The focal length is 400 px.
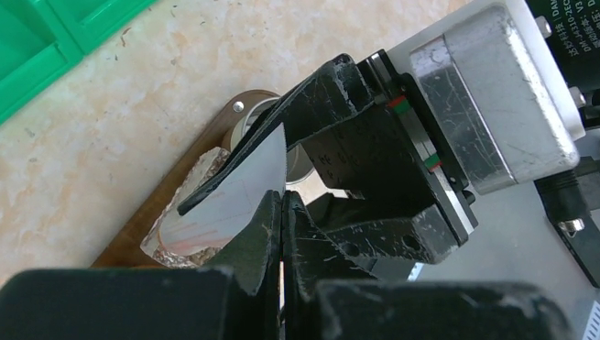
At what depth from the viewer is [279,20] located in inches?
18.90

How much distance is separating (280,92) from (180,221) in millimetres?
298

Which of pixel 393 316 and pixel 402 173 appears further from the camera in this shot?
pixel 402 173

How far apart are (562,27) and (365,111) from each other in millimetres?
78

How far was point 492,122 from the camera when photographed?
0.093m

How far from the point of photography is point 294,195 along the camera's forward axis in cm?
13.8

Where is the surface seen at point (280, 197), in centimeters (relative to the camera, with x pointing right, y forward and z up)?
(-0.7, 13.8, -0.9)

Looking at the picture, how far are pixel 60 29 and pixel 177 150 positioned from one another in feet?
0.503

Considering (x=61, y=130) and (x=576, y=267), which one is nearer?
(x=61, y=130)

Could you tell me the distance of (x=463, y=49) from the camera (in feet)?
0.291

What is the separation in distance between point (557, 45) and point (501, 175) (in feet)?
0.287

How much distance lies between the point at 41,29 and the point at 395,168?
1.113ft

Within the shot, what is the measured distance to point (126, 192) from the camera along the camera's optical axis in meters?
0.384

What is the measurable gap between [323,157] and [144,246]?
20.9 centimetres

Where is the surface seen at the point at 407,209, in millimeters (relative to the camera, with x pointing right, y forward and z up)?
(41, 156, -15)

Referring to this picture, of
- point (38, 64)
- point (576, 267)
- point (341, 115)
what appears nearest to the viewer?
point (341, 115)

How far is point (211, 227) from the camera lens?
18.9 centimetres

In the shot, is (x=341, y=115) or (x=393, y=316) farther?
(x=341, y=115)

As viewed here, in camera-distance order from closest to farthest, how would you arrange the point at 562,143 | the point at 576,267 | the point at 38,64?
the point at 562,143 → the point at 38,64 → the point at 576,267

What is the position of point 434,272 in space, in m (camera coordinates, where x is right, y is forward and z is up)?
(0.179, 0.543, -0.137)

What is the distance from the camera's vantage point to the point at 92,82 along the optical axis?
37.8 cm

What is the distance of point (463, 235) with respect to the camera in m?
0.154

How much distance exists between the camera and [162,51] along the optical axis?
41.2cm
